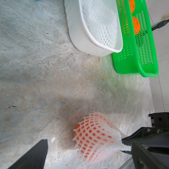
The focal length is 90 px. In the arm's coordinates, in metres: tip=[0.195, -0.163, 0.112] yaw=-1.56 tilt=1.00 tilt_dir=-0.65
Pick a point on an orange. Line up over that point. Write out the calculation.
Orange: pixel (76, 132)
Where the gripper would land: (50, 131)
Gap right in the picture ≈ 0.039 m
Gap up in the picture ≈ -0.004 m
Picture right, in the arm's axes = (cos(yaw), sin(yaw)) = (cos(-1.56), sin(-1.56)) = (0.011, -1.000)
Picture up, in the arm's axes = (-sin(yaw), cos(yaw)) = (1.000, 0.011)
Move = gap right × picture right + gap up × picture up = 0.039 × (0.011, -1.000) + (-0.004) × (1.000, 0.011) = (-0.004, -0.039) m
Target = tip + move = (0.195, -0.163) + (-0.004, -0.039) = (0.191, -0.202) m
Length of the move = √((-0.004)² + (-0.039)²) = 0.039 m
Lined up before moving (within 0.02 m)? 0.039 ≥ 0.02, so no
